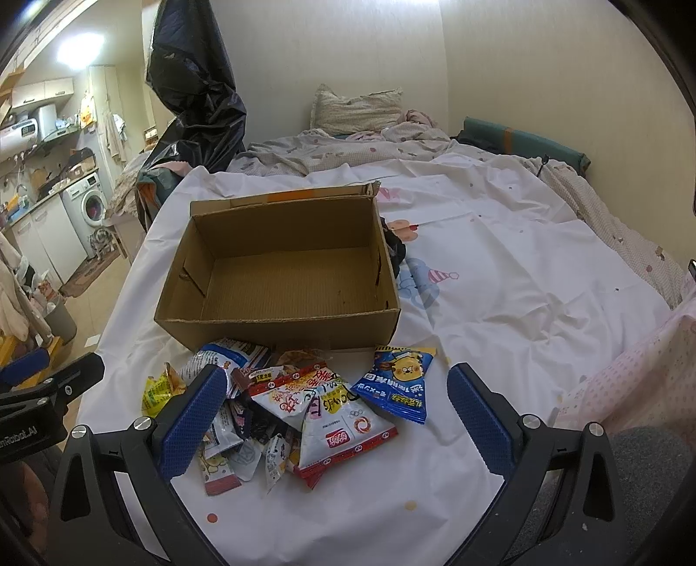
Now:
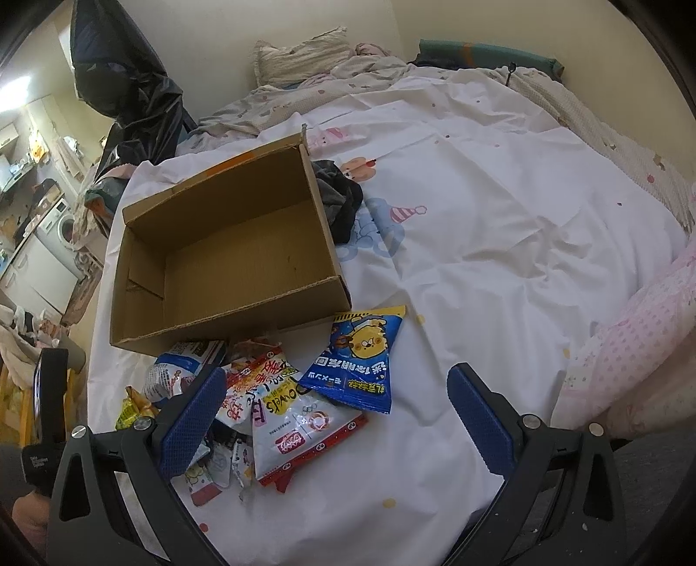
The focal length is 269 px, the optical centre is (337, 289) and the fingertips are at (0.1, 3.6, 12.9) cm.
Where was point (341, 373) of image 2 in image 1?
[386, 388]
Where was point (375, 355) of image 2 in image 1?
[413, 379]
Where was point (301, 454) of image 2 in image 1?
[341, 452]
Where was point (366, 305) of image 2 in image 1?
[402, 344]
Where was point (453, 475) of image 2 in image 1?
[465, 487]
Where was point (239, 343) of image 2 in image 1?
[291, 351]
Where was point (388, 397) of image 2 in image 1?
[424, 411]
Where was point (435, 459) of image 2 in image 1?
[449, 472]
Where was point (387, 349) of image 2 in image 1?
[423, 376]
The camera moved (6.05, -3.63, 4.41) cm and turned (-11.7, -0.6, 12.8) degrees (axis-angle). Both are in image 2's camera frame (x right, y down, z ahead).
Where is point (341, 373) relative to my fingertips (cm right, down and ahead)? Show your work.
In image 1: (386, 388)
Lens distortion: too large to triangulate
Depth ~ 21.0 cm
Right of the camera = (x - centre x) * depth / focal length = (341 - 337) * 21.0 / 269 = 0.3 cm
Down from the camera = (y - centre y) * depth / focal length = (373 - 289) * 21.0 / 269 = 6.6 cm
Offset = (right, down, depth) - fingertips = (0.3, 6.6, 21.0) - (0.1, 3.6, 12.9) = (0.2, 3.0, 8.1) cm
Would closing now pinch that exact spot? no
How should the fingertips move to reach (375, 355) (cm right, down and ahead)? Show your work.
In image 1: (413, 379)
Lens distortion: too large to triangulate
Depth ~ 21.9 cm
Right of the camera ~ 3.2 cm
Down from the camera ~ 5.5 cm
Offset = (right, down, depth) - fingertips = (3.2, 5.5, 21.9) - (0.1, 3.6, 12.9) = (3.1, 1.9, 9.0) cm
Would closing now pinch that exact spot? no
